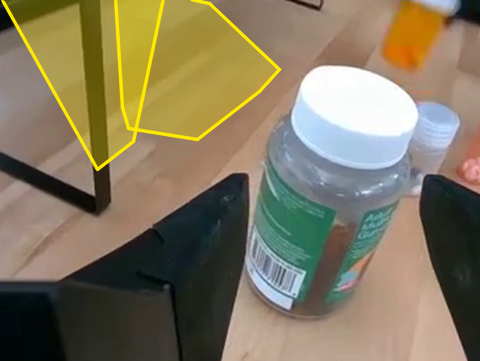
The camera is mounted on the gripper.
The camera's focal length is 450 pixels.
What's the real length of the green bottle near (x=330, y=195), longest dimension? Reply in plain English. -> close to 5 in
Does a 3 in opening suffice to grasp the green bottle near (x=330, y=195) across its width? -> Yes
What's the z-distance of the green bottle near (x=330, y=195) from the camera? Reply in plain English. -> 7 in from the camera.
